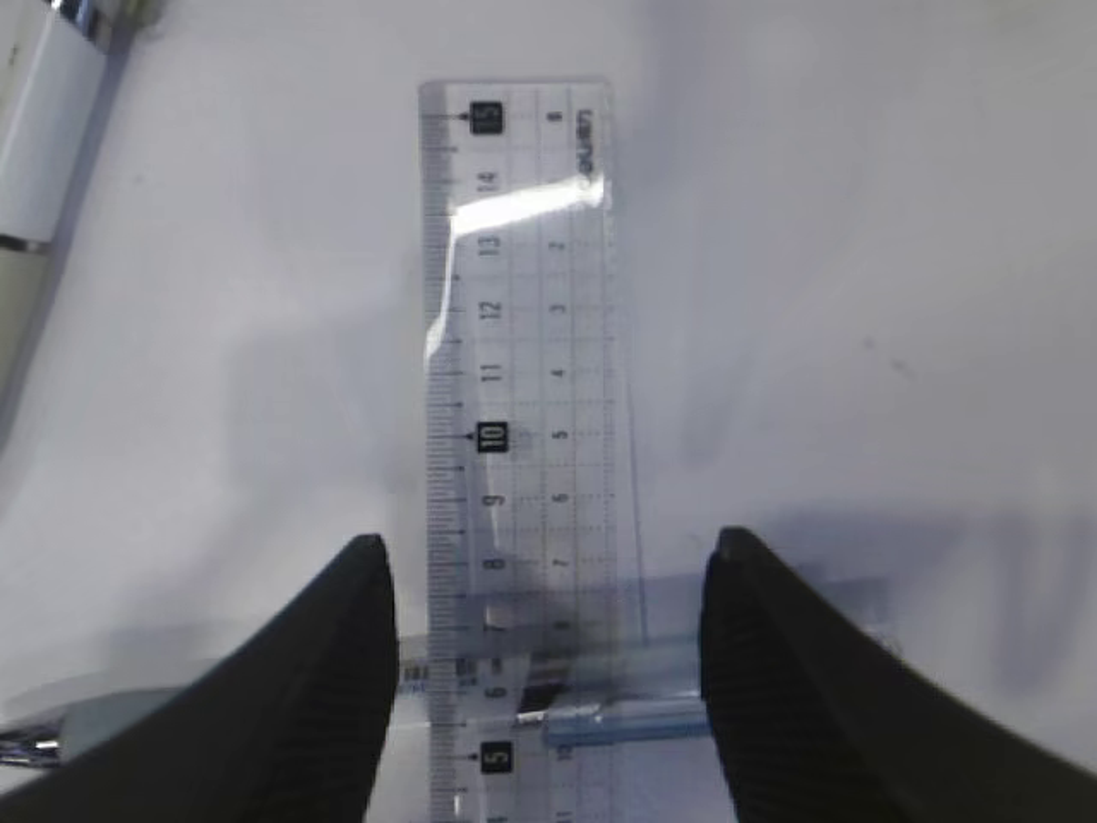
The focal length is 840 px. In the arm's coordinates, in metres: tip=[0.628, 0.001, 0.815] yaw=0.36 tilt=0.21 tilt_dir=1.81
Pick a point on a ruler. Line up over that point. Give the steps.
Ruler: pixel (518, 431)
Going straight down, the gripper lands at: (539, 512)
Gap right in the image: about -0.004 m
Gap up in the image: about 0.013 m
Image right, in the arm's axes = (cos(yaw), sin(yaw)) = (cos(0.36), sin(0.36)) = (0.936, 0.352)
Image up, in the arm's axes = (-sin(yaw), cos(yaw)) = (-0.352, 0.936)
Move = gap right * image right + gap up * image up = -0.004 * (0.936, 0.352) + 0.013 * (-0.352, 0.936) = (-0.008, 0.011) m
New position = tip + move = (0.628, 0.001) + (-0.008, 0.011) = (0.620, 0.012) m
Distance to move = sqrt((-0.008)^2 + 0.011^2) = 0.014 m
Already lined up (within 0.02 m)? 0.014 < 0.02, so yes
